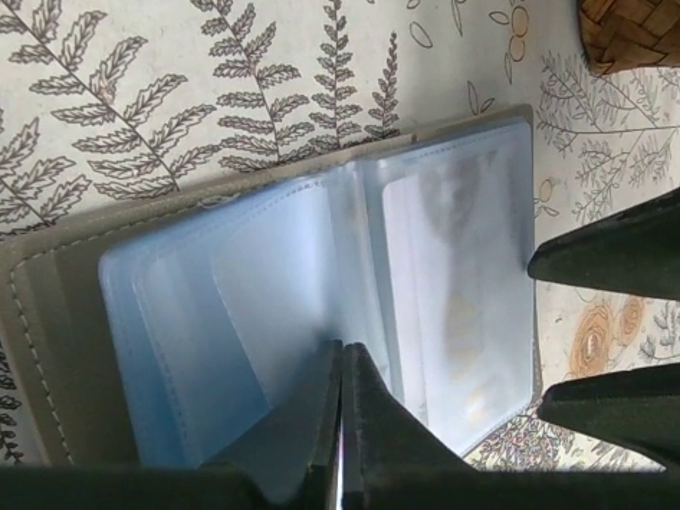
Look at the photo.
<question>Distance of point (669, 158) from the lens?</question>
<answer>296 mm</answer>
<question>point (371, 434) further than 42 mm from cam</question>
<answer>yes</answer>
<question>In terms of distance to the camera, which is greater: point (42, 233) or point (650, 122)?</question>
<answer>point (650, 122)</answer>
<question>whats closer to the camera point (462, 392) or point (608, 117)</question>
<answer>point (462, 392)</answer>
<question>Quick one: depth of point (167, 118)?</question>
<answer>117 mm</answer>
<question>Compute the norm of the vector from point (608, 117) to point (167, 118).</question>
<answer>190 mm</answer>
